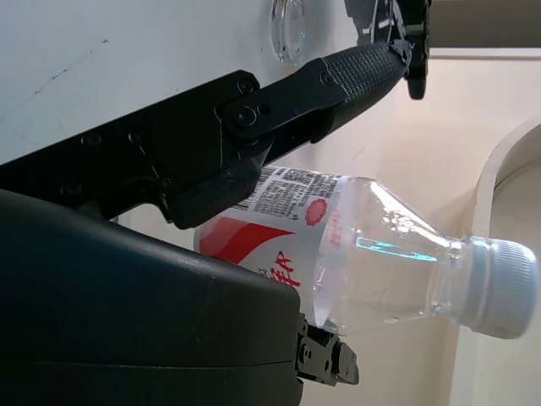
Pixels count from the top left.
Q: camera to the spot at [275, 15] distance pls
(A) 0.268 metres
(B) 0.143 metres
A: A
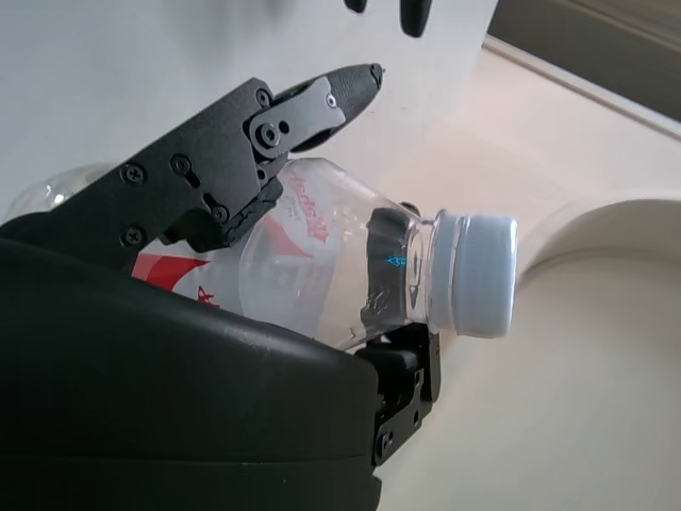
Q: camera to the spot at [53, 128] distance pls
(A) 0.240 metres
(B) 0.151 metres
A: A
